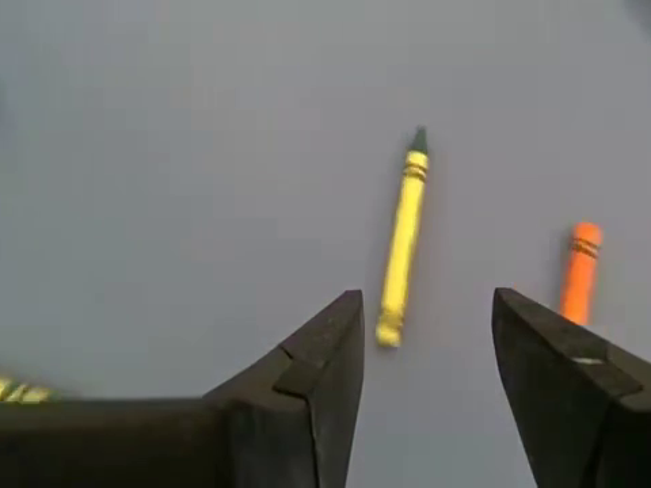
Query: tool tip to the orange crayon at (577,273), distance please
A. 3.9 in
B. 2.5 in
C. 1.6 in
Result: A.
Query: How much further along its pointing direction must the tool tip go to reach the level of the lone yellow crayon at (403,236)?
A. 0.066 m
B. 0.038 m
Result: A.
